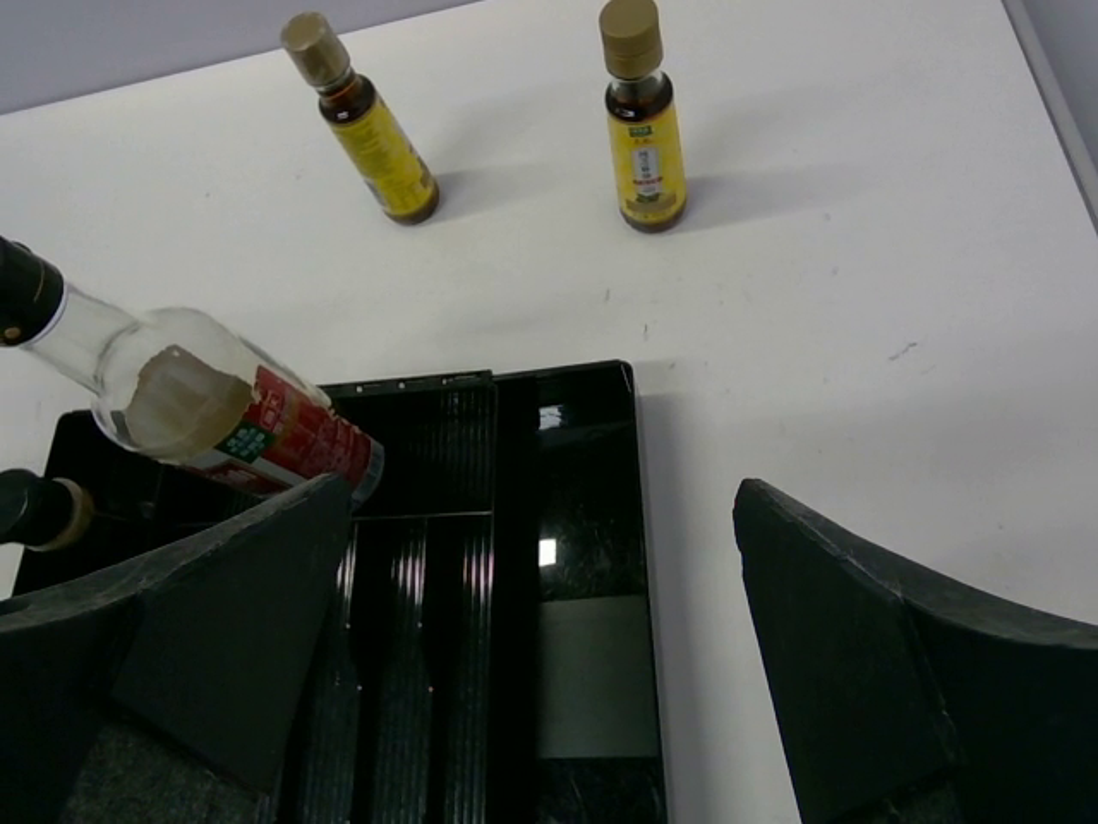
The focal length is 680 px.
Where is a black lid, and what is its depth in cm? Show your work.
Location: (31, 284)
Opposite edges: (31, 253), (31, 339)
Span in pixels = 339 − 253 = 86 px
Physical span ≈ 2.6 cm
Distance = focal length × physical span ÷ span in pixels = 680 × 2.6 ÷ 86 = 20.6 cm
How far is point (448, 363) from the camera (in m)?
0.445
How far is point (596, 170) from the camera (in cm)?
47.3
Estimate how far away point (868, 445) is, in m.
0.375
